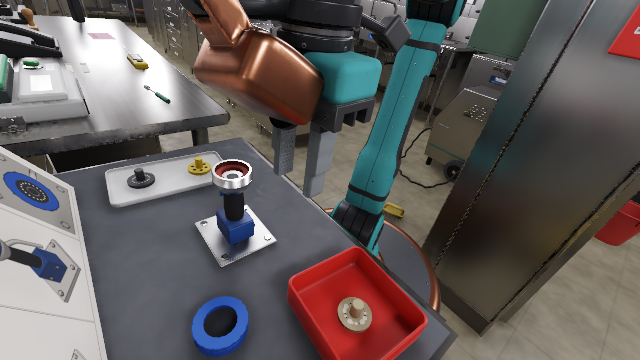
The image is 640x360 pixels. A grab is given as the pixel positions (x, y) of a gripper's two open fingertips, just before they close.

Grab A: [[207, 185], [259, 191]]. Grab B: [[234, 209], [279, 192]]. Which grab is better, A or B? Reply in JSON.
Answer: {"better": "A", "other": "slips"}

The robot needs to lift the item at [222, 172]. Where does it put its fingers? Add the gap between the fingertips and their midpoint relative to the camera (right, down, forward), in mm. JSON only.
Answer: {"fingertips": [[205, 195], [256, 179]], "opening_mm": 74, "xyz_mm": [-121, 10, 378]}

